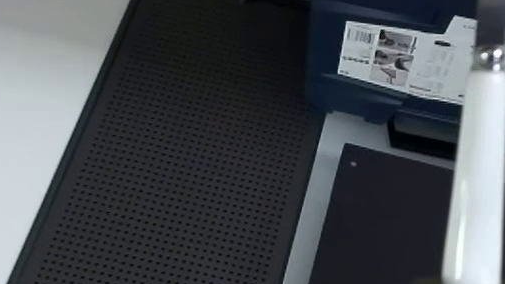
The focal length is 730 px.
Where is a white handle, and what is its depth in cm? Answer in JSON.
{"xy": [472, 242], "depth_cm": 15.7}
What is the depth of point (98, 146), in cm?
95.3
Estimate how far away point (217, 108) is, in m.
0.99
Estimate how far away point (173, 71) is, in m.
1.01
